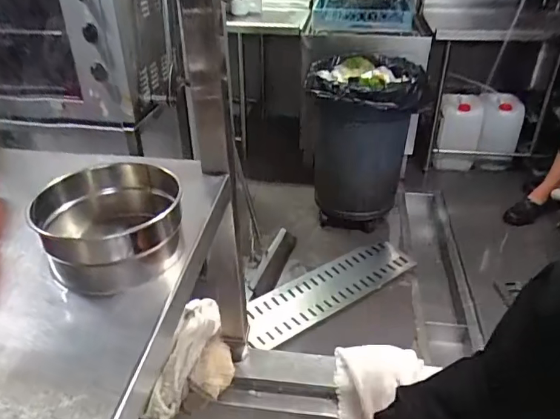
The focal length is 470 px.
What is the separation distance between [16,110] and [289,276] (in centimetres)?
125.1

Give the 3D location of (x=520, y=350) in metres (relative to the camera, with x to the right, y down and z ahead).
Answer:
(0.161, 0.095, 0.315)

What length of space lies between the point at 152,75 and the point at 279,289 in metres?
1.047

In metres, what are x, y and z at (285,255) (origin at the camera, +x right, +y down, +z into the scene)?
(0.026, 0.209, 2.147)

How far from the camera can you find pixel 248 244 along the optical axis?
2.294 meters

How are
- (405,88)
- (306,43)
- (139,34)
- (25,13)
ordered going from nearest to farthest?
(25,13)
(139,34)
(405,88)
(306,43)

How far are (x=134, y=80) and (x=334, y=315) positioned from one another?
1.181 meters

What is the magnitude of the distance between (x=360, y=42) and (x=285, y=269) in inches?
52.84

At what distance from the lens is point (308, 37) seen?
248.6 centimetres

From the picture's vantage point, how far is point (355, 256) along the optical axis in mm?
2145

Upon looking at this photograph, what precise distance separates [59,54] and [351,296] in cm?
138.6

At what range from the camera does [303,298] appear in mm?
1956

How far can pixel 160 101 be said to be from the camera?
134.6 cm

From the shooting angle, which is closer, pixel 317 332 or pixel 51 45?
pixel 51 45

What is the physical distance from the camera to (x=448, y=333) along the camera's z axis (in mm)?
1883

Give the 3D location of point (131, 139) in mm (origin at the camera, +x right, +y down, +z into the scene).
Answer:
(-413, -195, 1310)

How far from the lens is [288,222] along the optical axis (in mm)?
2283

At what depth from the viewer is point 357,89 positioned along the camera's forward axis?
2.005 metres

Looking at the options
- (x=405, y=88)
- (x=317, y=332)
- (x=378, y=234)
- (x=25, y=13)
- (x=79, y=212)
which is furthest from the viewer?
(x=378, y=234)

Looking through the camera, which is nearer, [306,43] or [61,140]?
[61,140]

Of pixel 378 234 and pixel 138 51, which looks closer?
pixel 138 51

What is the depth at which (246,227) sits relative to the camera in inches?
86.79

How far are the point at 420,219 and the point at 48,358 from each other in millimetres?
2373
